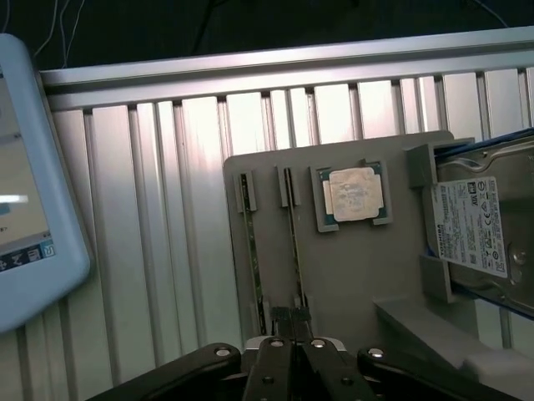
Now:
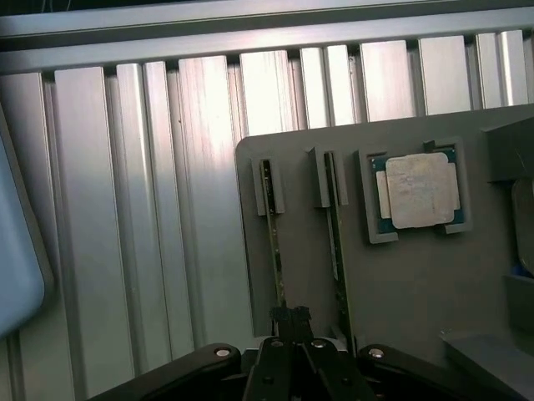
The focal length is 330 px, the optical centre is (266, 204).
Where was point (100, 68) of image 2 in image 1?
[125, 106]
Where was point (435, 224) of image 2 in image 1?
[365, 218]
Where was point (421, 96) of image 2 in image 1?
[359, 123]
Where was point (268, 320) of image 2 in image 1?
[247, 288]
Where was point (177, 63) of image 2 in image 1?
[181, 102]
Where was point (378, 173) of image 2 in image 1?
[324, 182]
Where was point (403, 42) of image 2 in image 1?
[346, 85]
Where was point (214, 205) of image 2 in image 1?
[208, 205]
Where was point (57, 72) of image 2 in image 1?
[94, 109]
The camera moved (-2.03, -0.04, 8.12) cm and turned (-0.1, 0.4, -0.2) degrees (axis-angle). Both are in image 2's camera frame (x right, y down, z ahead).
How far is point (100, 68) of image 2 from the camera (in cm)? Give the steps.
In image 1: (125, 106)
Lens distortion: small
Without the rotation = (125, 106) rotated by (0.1, -0.4, 0.2) degrees = (123, 105)
Parallax in y = 105 − 68 = 37 px
Pixels from centre = 105 − 204 = -99 px
Depth = (focal length × move down − pixels from centre × move ahead) ÷ parallax = (330 × (-0.04) − (-99) × 8.12) ÷ 37 = (-13.2 − (-803.88)) ÷ 37 = 790.68 ÷ 37 = 21.4 cm
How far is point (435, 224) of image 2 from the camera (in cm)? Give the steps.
In image 1: (365, 218)
Lens distortion: small
Without the rotation = (365, 218) rotated by (0.1, -0.4, 0.2) degrees = (362, 218)
Parallax in x = 362 − 435 = -73 px
Pixels from centre = 362 − 266 = 96 px
Depth = (focal length × move right − pixels from centre × move ahead) ÷ parallax = (330 × (-2.03) − 96 × 8.12) ÷ (-73) = (-669.9 − 779.52) ÷ (-73) = -1449.42 ÷ (-73) = 19.9 cm
